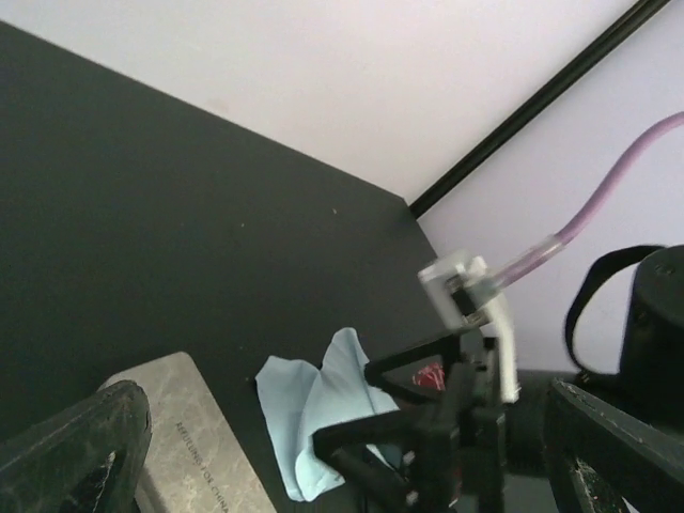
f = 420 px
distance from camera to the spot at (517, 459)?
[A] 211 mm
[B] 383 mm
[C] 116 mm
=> [A]
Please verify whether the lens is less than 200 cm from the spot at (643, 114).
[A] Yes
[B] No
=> [A]
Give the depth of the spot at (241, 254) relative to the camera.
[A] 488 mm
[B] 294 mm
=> [A]
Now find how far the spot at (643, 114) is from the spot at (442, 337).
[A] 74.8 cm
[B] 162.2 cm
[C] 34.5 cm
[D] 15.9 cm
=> [A]
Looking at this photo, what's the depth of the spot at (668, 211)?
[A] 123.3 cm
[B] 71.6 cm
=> [B]
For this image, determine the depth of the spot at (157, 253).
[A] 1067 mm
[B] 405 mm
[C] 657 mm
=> [B]
